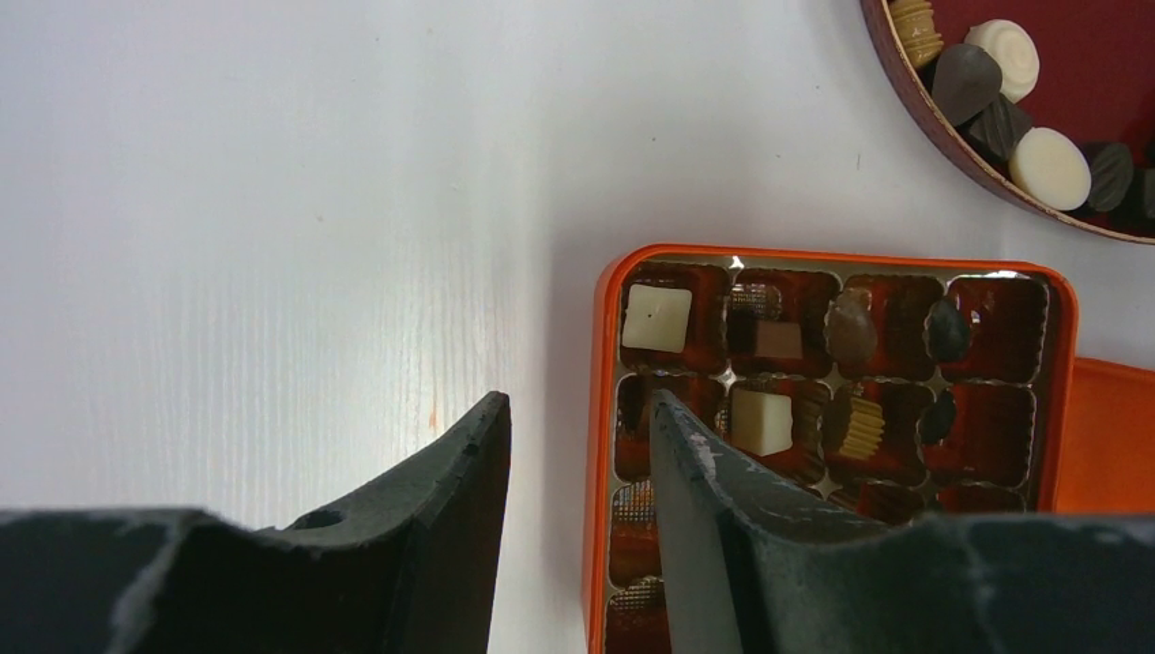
Q: Measure the width of the chocolate near (969,74) from the image. Use millimeters. Answer in a sentence.
A: A grasp on the chocolate near (969,74) requires a jaw opening of about 31 millimetres.
Q: What distance separates the red plate near (1088,101) from the orange box near (1093,480) in millimeters? Answer in a sentence.
A: The orange box near (1093,480) lies at a distance from the red plate near (1088,101) of about 182 millimetres.
